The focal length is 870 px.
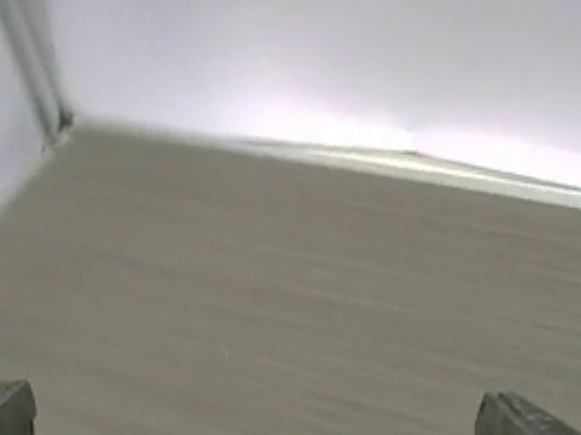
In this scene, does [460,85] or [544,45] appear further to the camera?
[460,85]

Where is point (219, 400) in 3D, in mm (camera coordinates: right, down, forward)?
(-49, 128, 594)

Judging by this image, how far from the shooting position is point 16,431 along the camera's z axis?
0.141 m

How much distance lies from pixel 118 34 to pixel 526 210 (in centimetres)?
42.4

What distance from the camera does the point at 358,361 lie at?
0.608 m

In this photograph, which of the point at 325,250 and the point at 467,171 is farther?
the point at 467,171

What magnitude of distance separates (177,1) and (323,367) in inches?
14.88

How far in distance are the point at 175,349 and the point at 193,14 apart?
326mm

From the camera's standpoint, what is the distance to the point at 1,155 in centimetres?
87.4

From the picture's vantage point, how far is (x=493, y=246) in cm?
67.9

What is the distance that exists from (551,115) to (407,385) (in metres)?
0.268

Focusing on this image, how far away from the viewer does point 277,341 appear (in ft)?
2.068

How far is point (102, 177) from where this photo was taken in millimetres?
813

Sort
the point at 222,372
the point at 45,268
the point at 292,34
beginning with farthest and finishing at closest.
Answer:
the point at 292,34
the point at 45,268
the point at 222,372

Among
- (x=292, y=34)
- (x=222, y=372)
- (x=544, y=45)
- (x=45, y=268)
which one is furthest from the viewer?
(x=292, y=34)

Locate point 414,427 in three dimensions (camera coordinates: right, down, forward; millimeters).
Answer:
(81, 138, 559)

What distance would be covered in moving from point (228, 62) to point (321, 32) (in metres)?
0.106

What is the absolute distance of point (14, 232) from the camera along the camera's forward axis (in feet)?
2.516

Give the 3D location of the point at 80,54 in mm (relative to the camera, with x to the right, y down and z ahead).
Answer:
(-213, -164, 891)

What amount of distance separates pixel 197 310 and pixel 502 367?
232 mm

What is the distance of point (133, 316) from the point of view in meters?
0.668

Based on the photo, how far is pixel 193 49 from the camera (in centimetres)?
82.9

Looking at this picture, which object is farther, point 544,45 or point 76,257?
point 76,257
